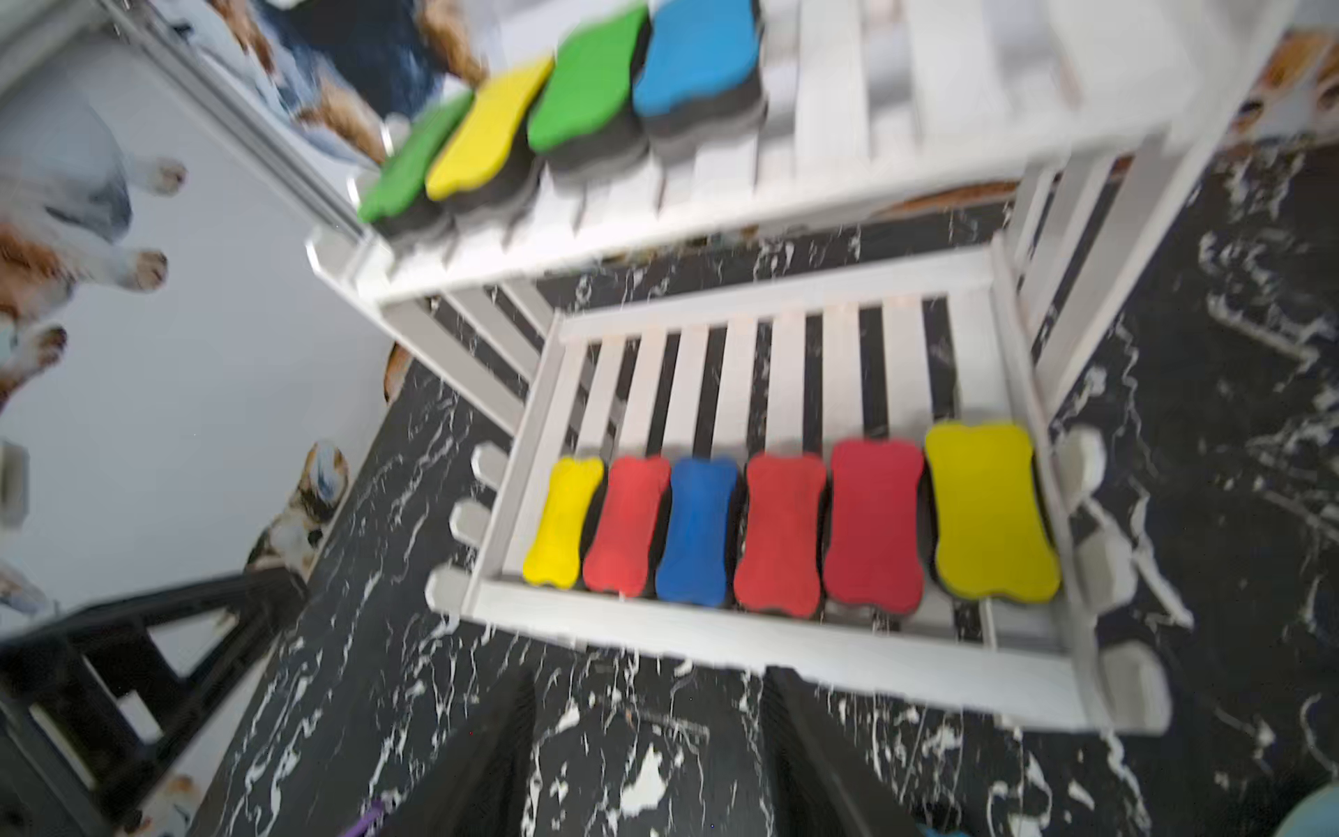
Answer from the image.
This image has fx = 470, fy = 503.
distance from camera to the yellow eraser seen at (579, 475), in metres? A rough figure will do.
~0.27 metres

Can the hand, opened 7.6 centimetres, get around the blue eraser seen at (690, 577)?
Yep

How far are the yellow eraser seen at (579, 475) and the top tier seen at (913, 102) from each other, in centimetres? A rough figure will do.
~21 centimetres

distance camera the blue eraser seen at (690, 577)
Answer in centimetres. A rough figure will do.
~22 centimetres

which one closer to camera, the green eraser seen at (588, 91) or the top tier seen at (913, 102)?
The top tier

